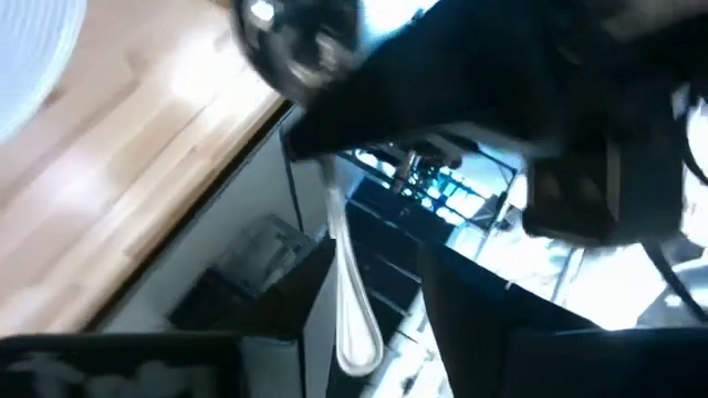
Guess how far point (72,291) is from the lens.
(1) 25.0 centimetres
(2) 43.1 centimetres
2
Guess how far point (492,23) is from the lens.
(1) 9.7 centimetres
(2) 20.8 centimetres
1
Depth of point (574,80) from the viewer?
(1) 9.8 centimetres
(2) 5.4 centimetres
1
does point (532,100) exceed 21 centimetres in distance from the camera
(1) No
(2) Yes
1
